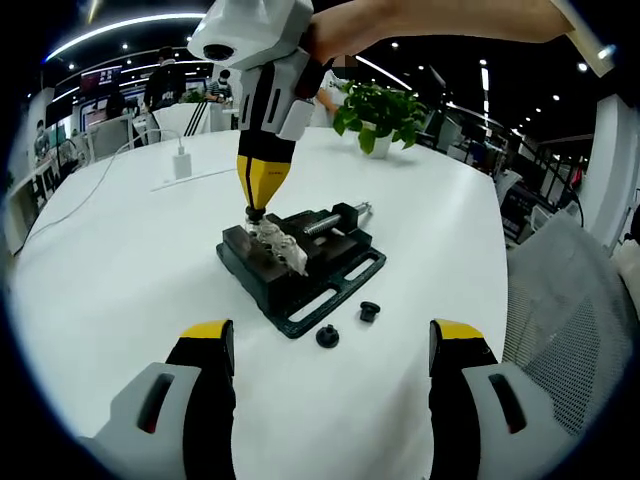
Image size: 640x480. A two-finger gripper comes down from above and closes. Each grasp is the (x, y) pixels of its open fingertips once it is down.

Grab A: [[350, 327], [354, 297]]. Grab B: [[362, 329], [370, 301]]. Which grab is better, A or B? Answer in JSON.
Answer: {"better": "B", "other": "slips"}

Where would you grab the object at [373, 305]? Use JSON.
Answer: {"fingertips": [[363, 331], [370, 300]]}

